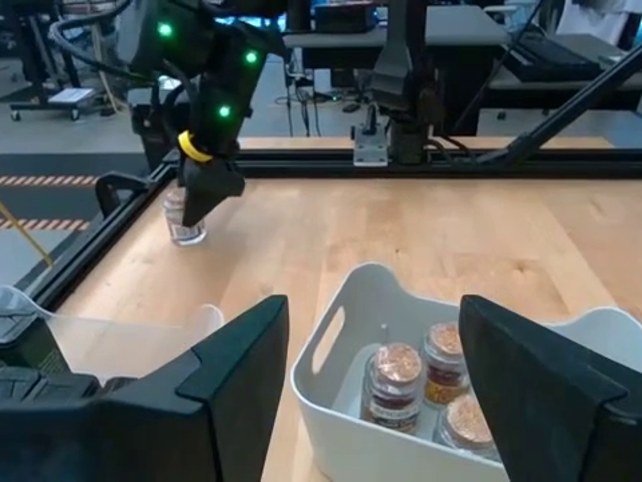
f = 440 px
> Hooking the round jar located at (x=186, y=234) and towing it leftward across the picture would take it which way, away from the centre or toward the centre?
Away from the centre.
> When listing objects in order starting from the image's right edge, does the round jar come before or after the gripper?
After.
